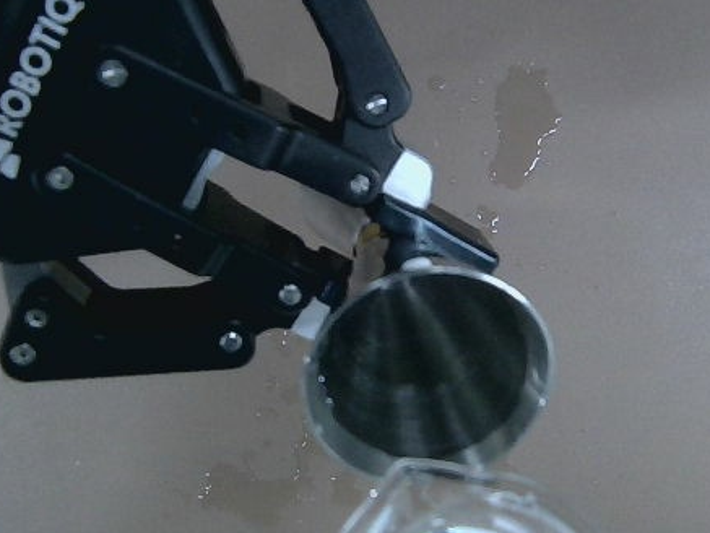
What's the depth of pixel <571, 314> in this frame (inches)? about 15.9 in
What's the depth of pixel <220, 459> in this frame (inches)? about 16.7 in
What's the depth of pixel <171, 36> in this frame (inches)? about 5.9 in
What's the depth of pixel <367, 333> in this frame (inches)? about 6.8 in
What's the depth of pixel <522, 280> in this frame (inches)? about 15.7 in
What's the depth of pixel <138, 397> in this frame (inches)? about 16.4 in
